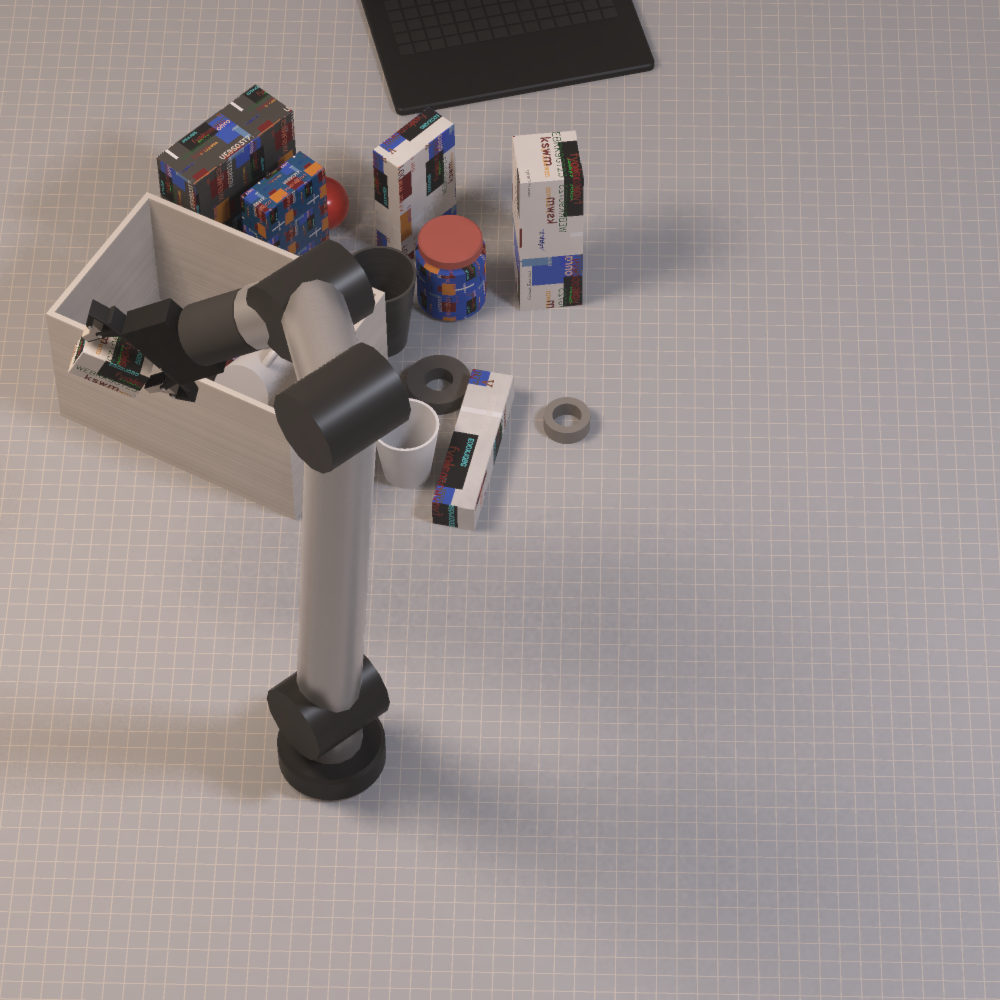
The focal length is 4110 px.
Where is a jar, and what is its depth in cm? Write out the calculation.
Position in the image: (451, 268)
Endpoints: (451, 215), (451, 320)
Size in pixels = 320 − 215 = 105 px
Physical size ≈ 11.8 cm
Distance = focal length × physical size ÷ size in pixels = 4110 × 11.8 ÷ 105 = 461.9 cm
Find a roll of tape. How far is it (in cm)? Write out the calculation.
Position in the image: (434, 372)
Endpoints: (408, 374), (465, 391)
Size in pixels = √((465 − 408)² + (391 − 374)²) = 59 px
Physical size ≈ 6.6 cm
Distance = focal length × physical size ÷ size in pixels = 4110 × 6.6 ÷ 59 = 459.8 cm
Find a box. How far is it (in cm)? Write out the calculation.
Position in the image: (111, 364)
Endpoints: (75, 346), (149, 376)
Size in pixels = √((149 − 75)² + (376 − 346)²) = 80 px
Physical size ≈ 7.9 cm
Distance = focal length × physical size ÷ size in pixels = 4110 × 7.9 ÷ 80 = 405.9 cm
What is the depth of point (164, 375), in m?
4.10
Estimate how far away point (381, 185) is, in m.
4.55
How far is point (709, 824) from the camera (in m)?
4.16
